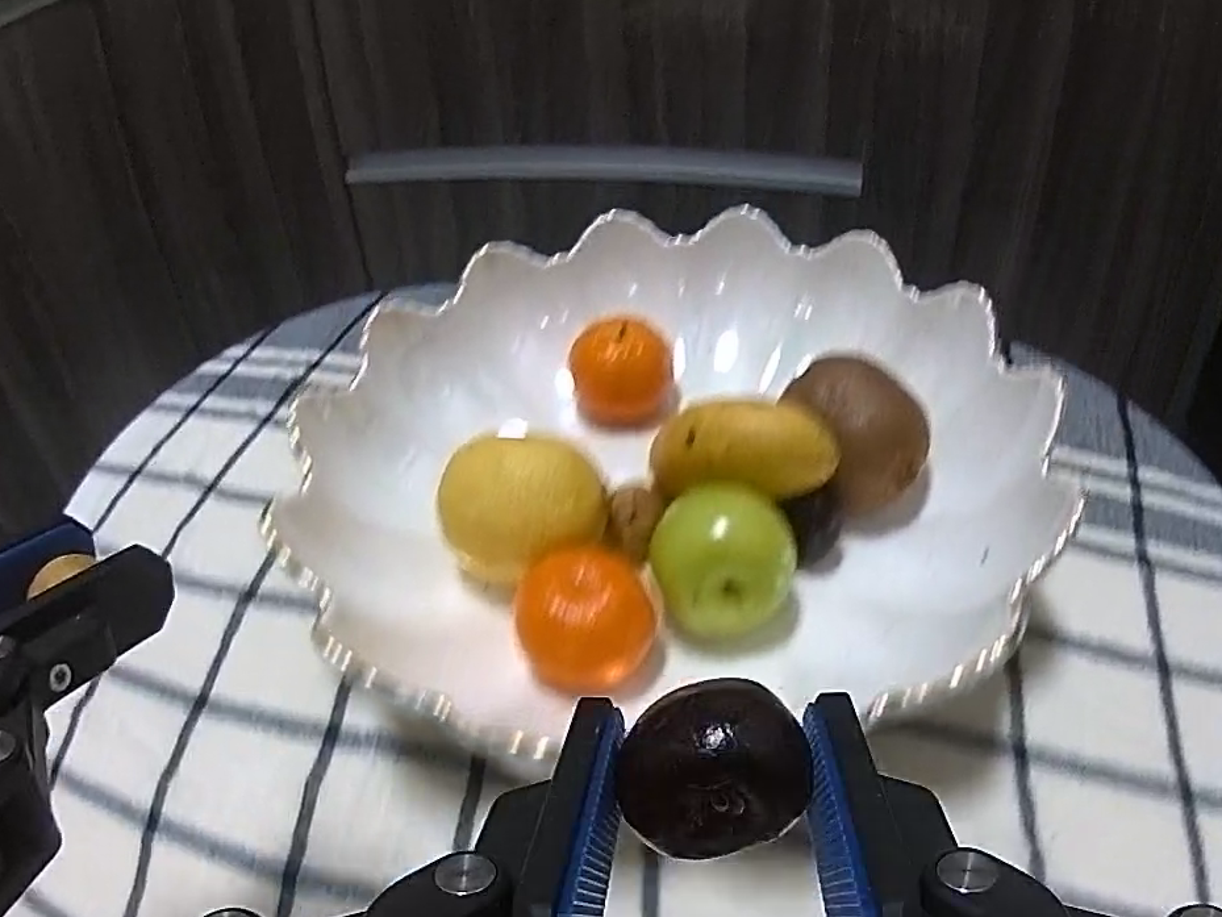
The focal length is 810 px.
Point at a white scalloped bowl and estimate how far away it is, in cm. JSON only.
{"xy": [913, 608], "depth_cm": 27.3}
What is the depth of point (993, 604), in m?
0.229
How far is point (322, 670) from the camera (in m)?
0.271
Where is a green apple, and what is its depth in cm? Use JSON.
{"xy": [724, 542], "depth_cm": 25.0}
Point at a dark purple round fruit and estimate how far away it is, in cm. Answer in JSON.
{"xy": [709, 780], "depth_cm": 10.4}
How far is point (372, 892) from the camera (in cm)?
21.3
